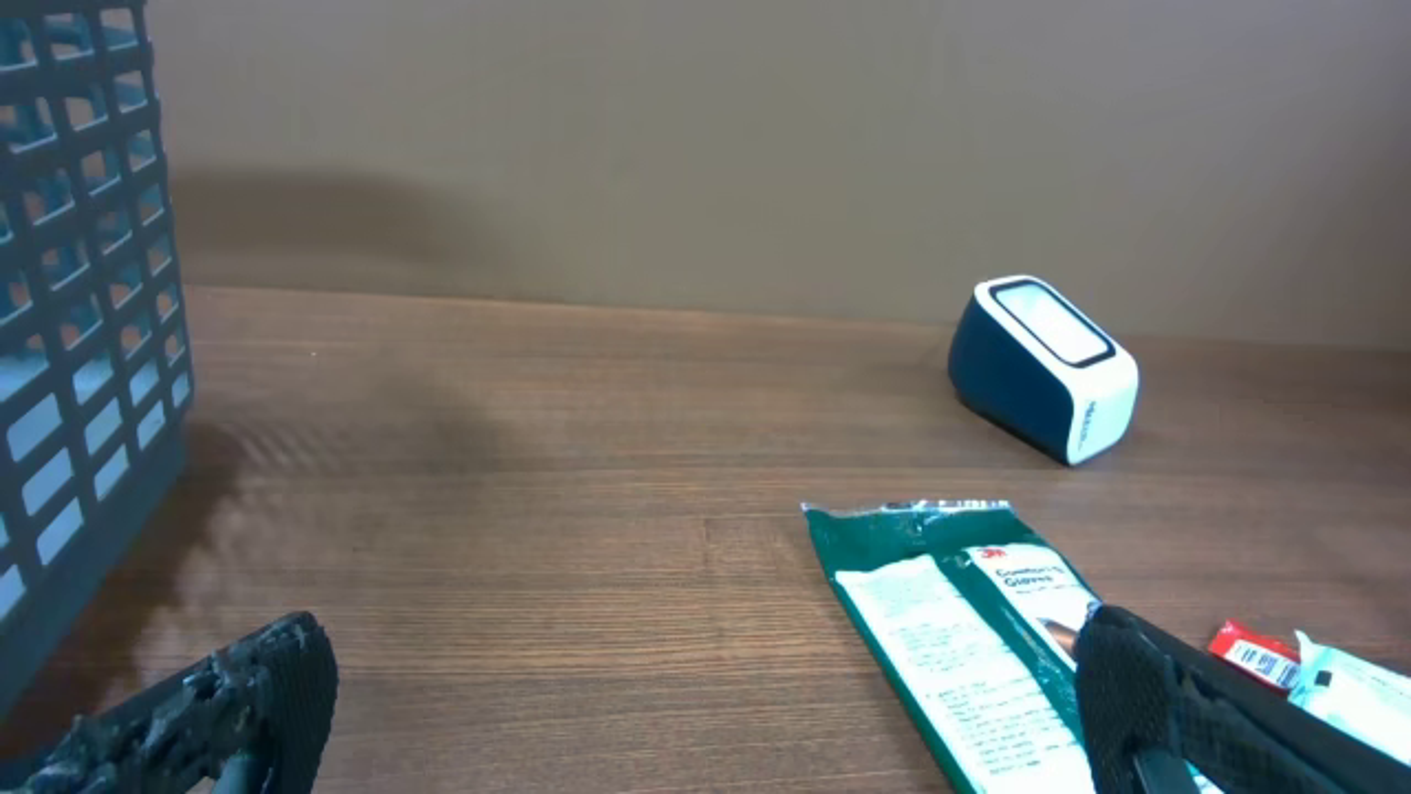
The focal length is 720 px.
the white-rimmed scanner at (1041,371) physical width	132 mm
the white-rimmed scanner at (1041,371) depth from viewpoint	465 mm
